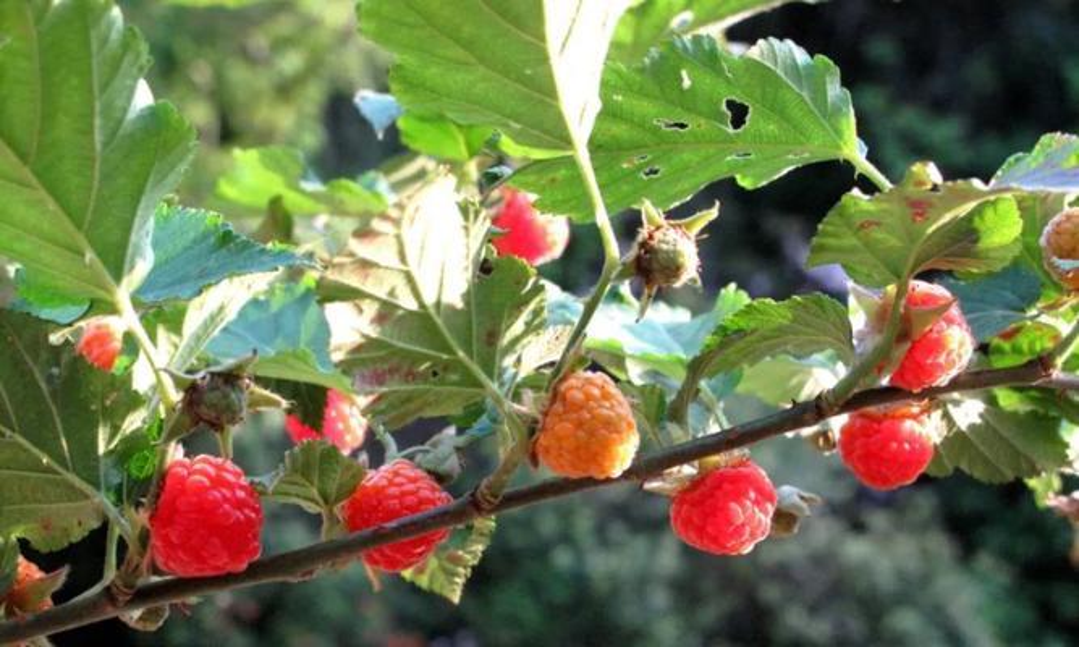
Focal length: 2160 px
Operator: How far away does the raspberry at pixel (x=206, y=520) sit from the point where this was shot? In cm, please.
Robot: Its depth is about 27.4cm.
Operator: So how far is the point at (x=178, y=274) from the orange raspberry at pixel (x=588, y=429)? In cm, please.
Robot: I'd say 6.2cm.
Operator: The broad green leaf at pixel (x=704, y=126) is less than 20cm from camera, true? Reply YES or NO.
Robot: NO
Operator: Distance, the raspberry at pixel (x=206, y=520) to the broad green leaf at pixel (x=704, y=126)? In cm, please.
Robot: 9.7cm or so.
Operator: What's the range from the camera to the orange raspberry at pixel (x=588, y=429)? In cm, please.
Robot: Roughly 27.8cm.
